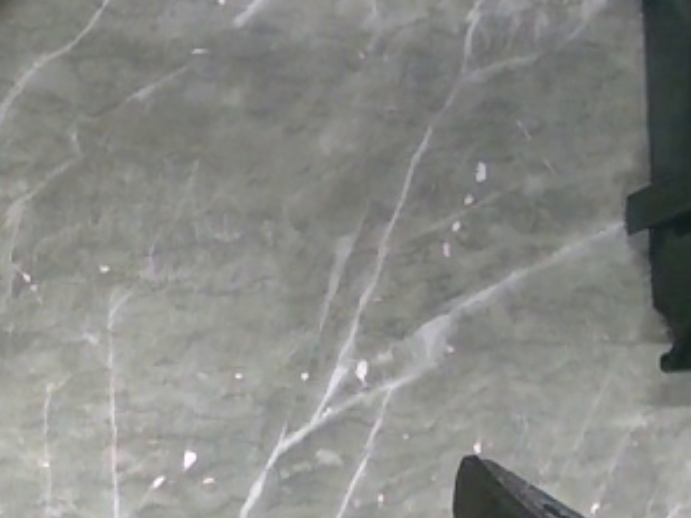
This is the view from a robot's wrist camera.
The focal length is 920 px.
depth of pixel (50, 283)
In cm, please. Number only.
31
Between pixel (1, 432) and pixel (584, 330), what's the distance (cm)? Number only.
21
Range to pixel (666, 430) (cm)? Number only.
33
